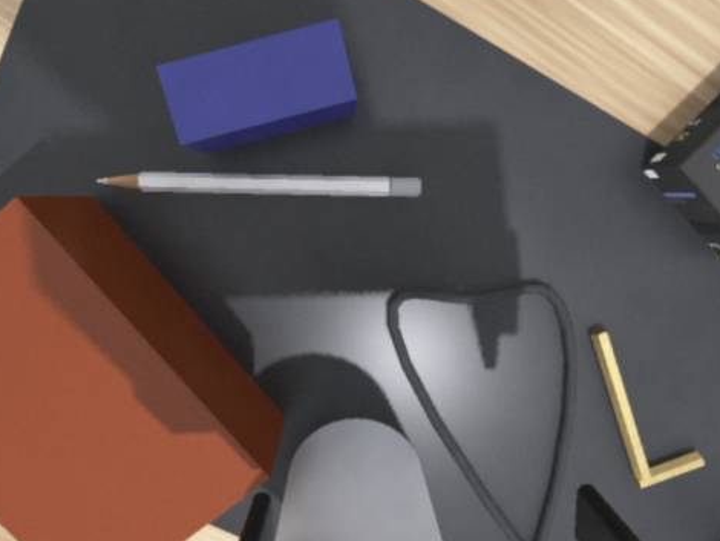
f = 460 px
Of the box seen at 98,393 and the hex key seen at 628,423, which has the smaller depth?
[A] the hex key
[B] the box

B

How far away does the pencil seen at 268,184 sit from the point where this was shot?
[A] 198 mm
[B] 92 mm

A

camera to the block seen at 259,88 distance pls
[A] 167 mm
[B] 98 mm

A

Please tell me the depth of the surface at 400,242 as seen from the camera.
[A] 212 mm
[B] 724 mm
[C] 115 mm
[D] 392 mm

A

